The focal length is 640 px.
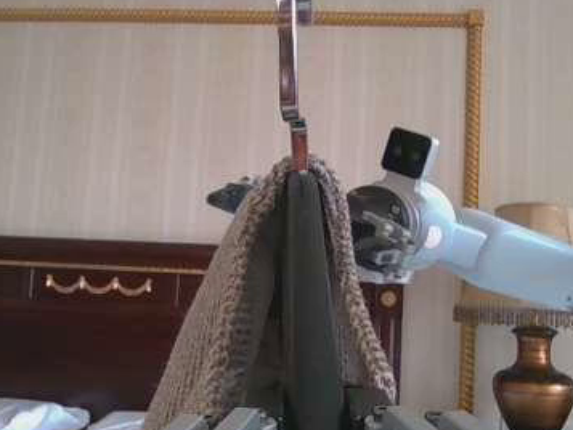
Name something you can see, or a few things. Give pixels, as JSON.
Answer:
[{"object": "dark hanger", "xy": [299, 146]}, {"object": "hook", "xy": [289, 32]}, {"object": "cloth", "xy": [227, 305]}]

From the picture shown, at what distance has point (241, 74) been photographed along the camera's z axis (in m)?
2.138

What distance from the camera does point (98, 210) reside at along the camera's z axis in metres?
2.091

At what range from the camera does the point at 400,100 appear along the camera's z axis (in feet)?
6.844

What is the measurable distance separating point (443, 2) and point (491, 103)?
0.376m

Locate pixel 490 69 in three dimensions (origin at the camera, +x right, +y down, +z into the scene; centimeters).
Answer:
(65.7, -46.6, 207.9)

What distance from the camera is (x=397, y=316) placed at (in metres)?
1.914

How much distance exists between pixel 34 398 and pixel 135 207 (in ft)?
2.264

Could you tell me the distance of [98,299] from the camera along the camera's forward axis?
1.989 metres

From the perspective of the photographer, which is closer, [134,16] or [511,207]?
[511,207]

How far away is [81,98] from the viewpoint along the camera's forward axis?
7.100 ft

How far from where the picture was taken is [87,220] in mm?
2088

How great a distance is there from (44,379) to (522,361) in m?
1.440

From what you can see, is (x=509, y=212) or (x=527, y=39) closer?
(x=509, y=212)

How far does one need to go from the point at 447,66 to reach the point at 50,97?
4.367 ft

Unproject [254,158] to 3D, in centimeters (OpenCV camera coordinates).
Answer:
(-10.5, -18.3, 208.7)

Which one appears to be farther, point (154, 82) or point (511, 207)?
point (154, 82)

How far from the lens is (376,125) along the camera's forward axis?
207.8cm
